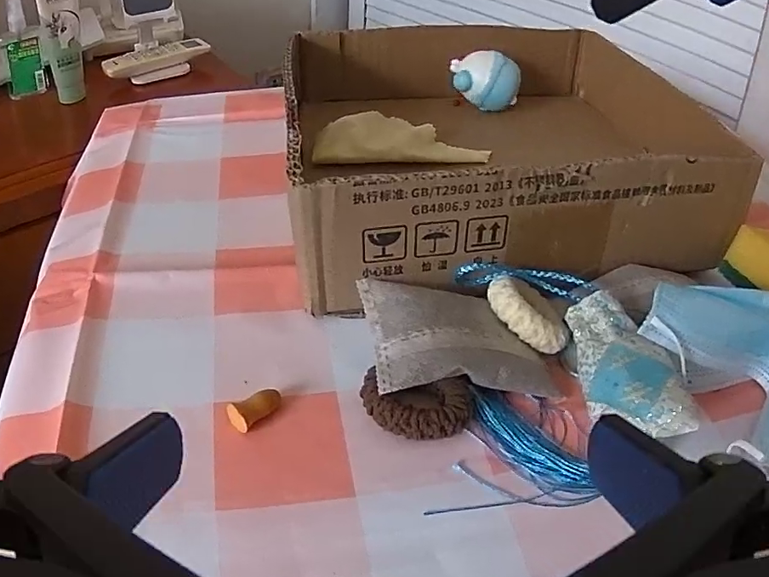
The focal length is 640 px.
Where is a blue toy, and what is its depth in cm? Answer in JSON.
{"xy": [484, 76], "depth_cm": 44.5}
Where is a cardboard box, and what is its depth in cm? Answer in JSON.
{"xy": [606, 168], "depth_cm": 27.7}
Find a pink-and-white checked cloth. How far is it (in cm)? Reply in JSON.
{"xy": [168, 299], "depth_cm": 31.2}
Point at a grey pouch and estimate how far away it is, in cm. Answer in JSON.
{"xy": [427, 334], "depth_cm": 26.2}
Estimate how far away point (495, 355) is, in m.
0.260
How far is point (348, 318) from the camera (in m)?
0.308
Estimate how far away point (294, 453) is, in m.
0.246
